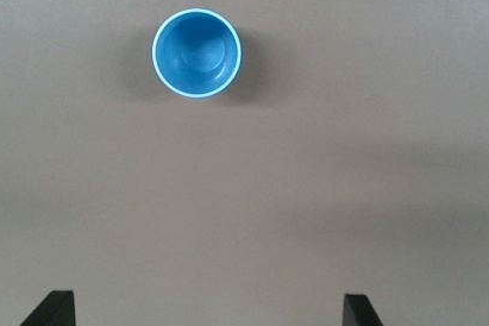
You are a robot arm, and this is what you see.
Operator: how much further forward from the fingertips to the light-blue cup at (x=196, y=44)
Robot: About 36.1 centimetres, forward only.
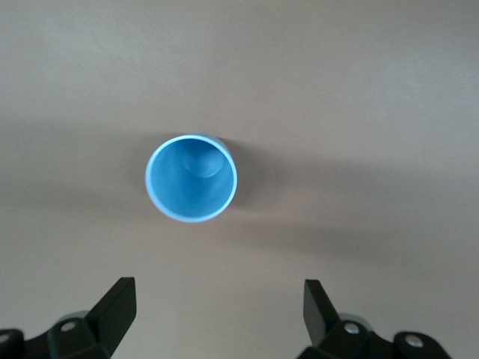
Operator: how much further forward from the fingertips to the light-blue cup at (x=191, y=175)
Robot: About 20.2 centimetres, forward only.
